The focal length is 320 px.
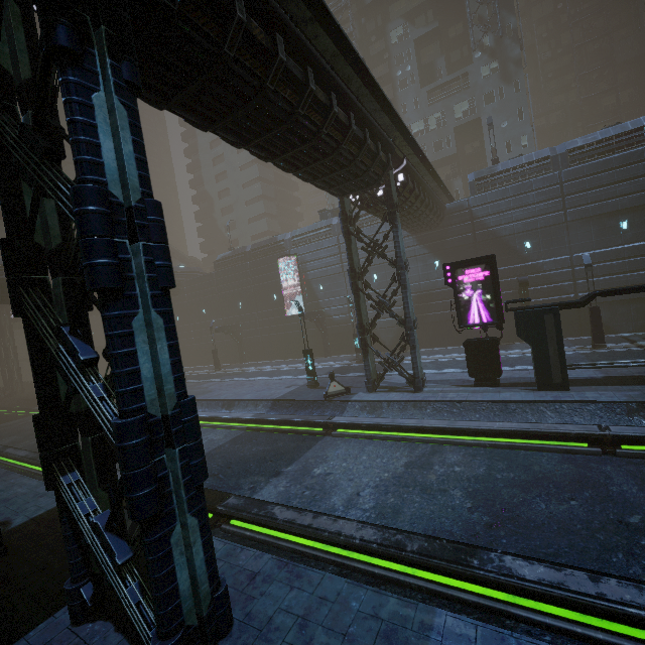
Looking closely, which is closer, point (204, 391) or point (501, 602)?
point (501, 602)

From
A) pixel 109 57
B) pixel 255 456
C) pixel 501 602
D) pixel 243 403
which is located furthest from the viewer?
pixel 243 403

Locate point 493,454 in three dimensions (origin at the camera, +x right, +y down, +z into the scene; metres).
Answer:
(5.91, 4.55, 11.16)

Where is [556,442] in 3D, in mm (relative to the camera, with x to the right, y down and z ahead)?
(7822, 4020, 10766)

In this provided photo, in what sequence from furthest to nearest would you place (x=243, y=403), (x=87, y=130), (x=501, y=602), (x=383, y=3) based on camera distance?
(x=383, y=3) → (x=243, y=403) → (x=501, y=602) → (x=87, y=130)

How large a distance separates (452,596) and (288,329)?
3111 cm

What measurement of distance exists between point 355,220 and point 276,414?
11.4 m

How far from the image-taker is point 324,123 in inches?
391

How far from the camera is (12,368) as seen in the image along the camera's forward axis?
45906 mm

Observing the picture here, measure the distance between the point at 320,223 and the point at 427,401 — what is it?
2407cm

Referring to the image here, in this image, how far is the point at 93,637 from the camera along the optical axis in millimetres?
5281

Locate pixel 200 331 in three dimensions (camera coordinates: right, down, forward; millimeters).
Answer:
(-16576, 1160, 43656)

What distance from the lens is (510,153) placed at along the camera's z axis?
36000 mm

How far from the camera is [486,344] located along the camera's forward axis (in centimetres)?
1491

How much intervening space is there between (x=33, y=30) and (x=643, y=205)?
99.3ft

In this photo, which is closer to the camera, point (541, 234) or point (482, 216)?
point (541, 234)

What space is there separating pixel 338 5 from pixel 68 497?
56.8 meters

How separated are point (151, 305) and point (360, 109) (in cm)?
1069

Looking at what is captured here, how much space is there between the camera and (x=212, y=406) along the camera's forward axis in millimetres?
21688

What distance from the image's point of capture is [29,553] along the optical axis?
782 cm

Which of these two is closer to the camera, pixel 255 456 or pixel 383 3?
pixel 255 456

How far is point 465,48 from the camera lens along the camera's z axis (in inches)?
1618

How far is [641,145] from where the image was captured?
2114 cm
